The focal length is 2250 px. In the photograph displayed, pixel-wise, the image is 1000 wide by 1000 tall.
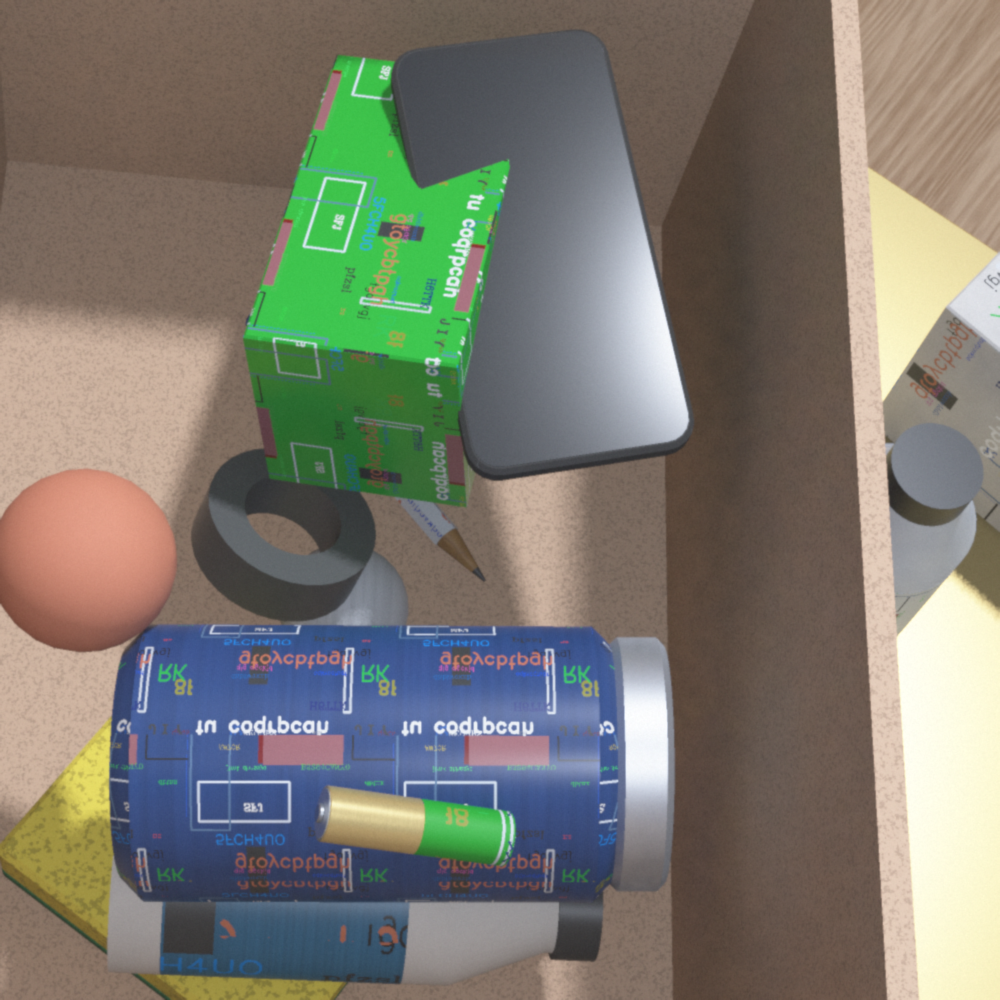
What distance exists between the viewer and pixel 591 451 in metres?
0.663

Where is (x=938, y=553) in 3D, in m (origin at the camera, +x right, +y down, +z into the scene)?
(0.140, 0.017, 0.720)

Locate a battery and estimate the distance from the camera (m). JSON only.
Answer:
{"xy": [414, 826], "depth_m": 0.569}

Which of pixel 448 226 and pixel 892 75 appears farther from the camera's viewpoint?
pixel 892 75

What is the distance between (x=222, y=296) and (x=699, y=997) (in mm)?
304

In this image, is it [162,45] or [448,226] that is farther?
[162,45]

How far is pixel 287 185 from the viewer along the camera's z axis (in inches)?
32.86

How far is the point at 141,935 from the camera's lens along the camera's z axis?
0.645 meters

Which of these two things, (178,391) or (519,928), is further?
(178,391)

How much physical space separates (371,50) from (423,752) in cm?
27.8

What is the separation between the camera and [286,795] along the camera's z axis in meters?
0.588

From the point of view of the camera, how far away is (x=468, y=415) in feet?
2.174

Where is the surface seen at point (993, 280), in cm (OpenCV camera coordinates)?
(16.8, -7.5, 76.6)

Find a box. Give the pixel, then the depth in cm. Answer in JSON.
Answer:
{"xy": [371, 306], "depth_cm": 66.0}

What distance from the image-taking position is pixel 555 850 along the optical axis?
594mm

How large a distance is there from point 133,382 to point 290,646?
0.215 metres

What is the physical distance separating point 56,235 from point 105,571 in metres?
0.256

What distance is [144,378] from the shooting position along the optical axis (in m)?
0.794

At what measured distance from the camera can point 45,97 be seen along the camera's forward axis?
78.7 centimetres
